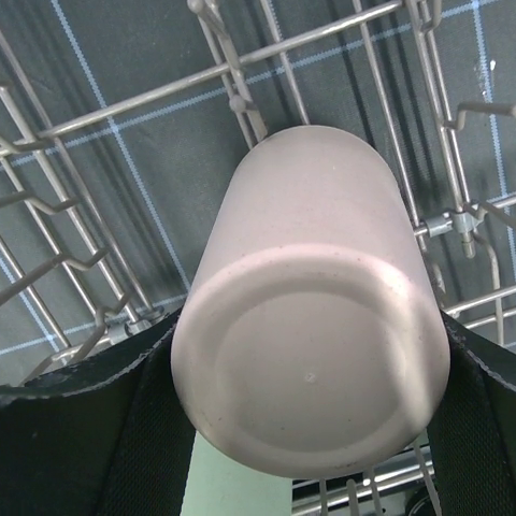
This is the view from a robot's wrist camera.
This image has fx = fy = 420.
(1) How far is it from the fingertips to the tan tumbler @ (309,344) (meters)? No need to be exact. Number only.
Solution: 0.06
